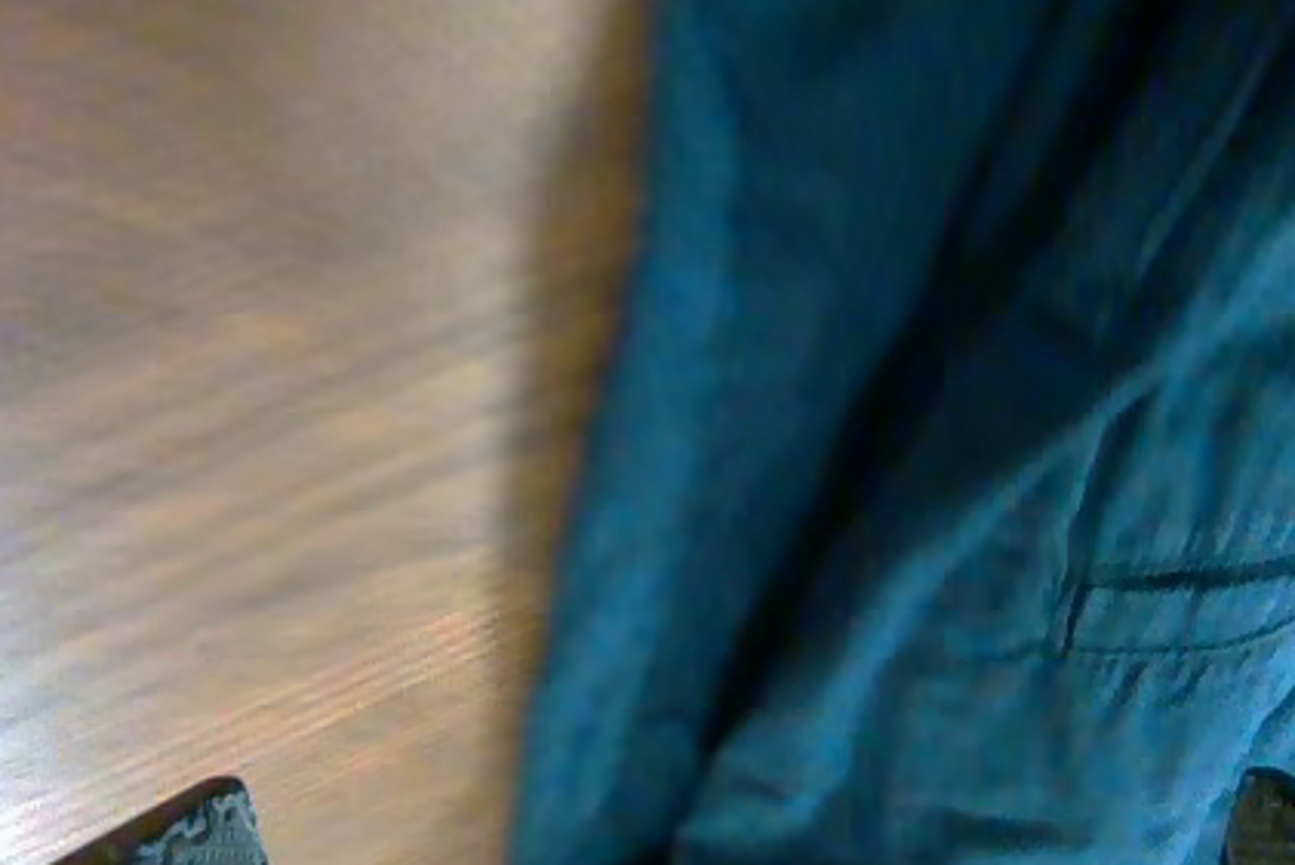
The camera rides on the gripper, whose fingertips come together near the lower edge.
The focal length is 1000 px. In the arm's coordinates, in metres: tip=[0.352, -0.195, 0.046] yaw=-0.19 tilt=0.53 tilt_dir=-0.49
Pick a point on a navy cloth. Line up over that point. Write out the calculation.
Navy cloth: pixel (1182, 287)
Where the gripper would land: (534, 501)
Error right in the picture ≈ 0.100 m
Error up in the picture ≈ 0.018 m
Picture right, in the arm's axes = (cos(yaw), sin(yaw)) = (cos(-0.19), sin(-0.19)) = (0.982, -0.189)
Picture up, in the arm's axes = (-sin(yaw), cos(yaw)) = (0.189, 0.982)
Move = error right · picture right + error up · picture up = 0.100 · (0.982, -0.189) + 0.018 · (0.189, 0.982) = (0.102, -0.001) m
New position = tip + move = (0.352, -0.195) + (0.102, -0.001) = (0.454, -0.196) m
Length of the move = √(0.102² + (-0.001)²) = 0.102 m
Lined up already (within 0.02 m)? 0.102 ≥ 0.02, so no
